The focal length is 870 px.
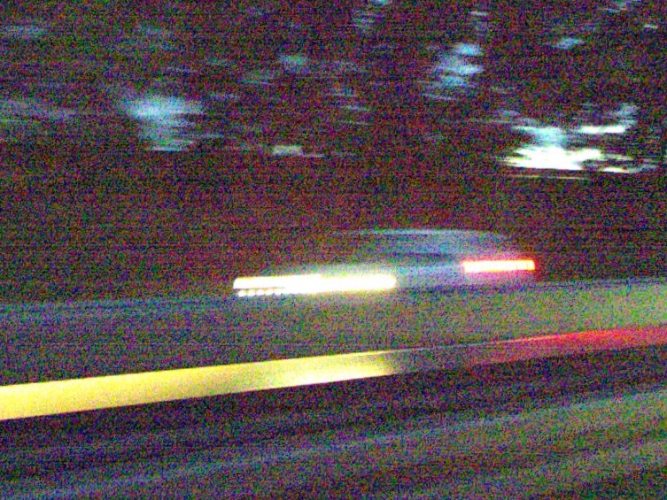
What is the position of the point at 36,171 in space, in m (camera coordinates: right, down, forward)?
(-6.13, -1.57, 17.36)

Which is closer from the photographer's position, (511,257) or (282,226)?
(511,257)

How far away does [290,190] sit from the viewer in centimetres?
2362

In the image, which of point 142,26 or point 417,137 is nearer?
point 142,26

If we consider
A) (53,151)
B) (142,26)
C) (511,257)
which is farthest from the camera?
(53,151)

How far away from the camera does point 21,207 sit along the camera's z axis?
1695 centimetres

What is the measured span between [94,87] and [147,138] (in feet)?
9.09

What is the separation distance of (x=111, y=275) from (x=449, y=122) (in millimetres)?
12048

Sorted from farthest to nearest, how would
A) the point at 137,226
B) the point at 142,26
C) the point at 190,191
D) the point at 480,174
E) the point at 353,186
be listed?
1. the point at 480,174
2. the point at 353,186
3. the point at 190,191
4. the point at 137,226
5. the point at 142,26

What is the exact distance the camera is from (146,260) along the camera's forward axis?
18291 mm

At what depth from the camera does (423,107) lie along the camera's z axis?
2443 cm

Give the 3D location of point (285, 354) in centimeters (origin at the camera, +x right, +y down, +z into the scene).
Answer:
(-17, 34, 297)

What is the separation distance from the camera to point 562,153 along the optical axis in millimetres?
32670

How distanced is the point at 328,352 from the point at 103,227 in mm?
15866

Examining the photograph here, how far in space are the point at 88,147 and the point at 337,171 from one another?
7.20 metres

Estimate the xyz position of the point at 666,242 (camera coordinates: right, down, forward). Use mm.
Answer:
(10875, -308, 32644)

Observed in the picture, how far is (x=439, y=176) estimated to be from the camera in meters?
24.5

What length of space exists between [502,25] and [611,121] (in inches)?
377

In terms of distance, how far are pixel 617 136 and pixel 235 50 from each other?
14.9 m

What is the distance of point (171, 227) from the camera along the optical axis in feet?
62.9

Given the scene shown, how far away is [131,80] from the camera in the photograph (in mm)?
19282

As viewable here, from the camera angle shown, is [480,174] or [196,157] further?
[480,174]

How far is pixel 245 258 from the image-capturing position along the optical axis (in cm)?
1994
